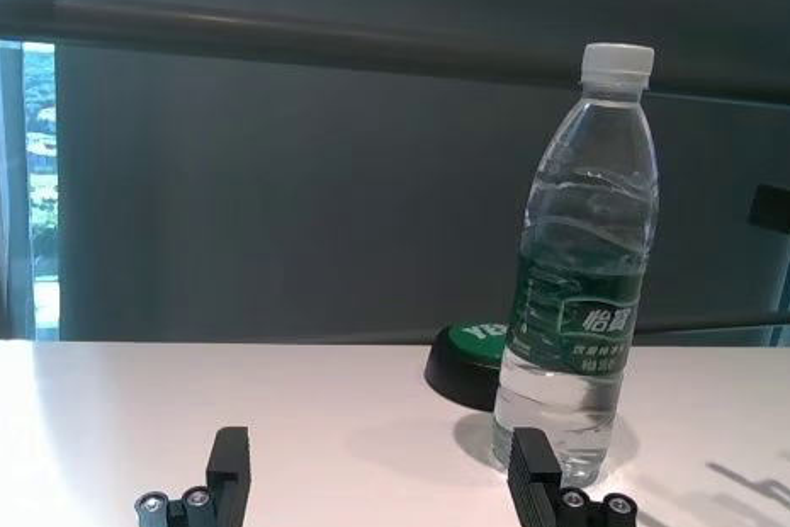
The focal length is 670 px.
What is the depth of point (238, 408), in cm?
40.3
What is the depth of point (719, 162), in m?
1.21
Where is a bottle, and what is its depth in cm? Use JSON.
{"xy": [592, 208], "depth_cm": 30.1}
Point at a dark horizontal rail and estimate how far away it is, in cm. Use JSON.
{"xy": [14, 12], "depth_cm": 57.1}
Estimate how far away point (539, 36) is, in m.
1.02
